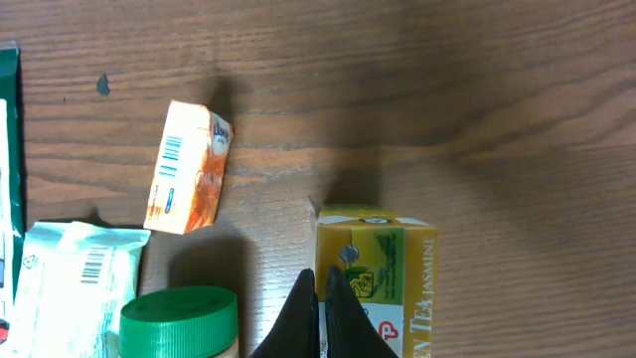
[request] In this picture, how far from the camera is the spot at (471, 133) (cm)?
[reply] The depth is 22.9 cm.
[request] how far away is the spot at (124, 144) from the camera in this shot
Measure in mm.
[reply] Close to 234 mm.
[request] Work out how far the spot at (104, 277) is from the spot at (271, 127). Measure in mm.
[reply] Around 148 mm, point to point.
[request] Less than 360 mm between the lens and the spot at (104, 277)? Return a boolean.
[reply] True
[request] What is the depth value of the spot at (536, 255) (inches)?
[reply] Depth: 8.8 in.
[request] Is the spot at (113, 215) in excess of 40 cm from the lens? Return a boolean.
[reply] False
